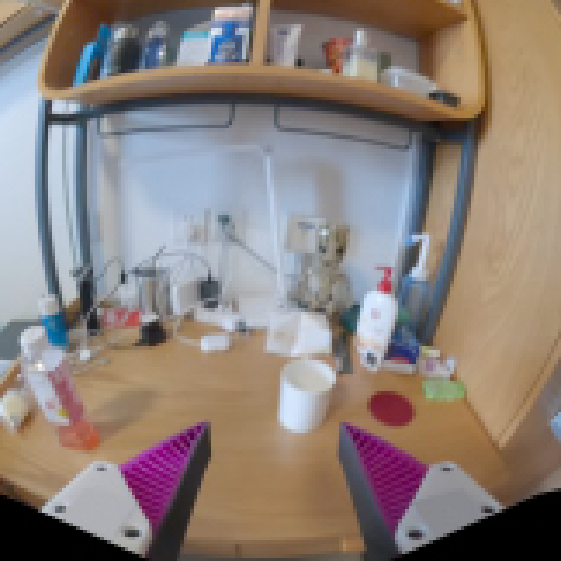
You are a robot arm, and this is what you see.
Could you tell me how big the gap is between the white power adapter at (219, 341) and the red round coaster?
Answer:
28.7 centimeters
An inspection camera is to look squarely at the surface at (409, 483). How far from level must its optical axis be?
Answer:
59 degrees
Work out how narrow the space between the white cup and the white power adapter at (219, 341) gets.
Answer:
17.9 centimeters
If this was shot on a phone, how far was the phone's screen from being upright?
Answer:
23 degrees
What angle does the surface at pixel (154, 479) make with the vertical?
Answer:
65 degrees
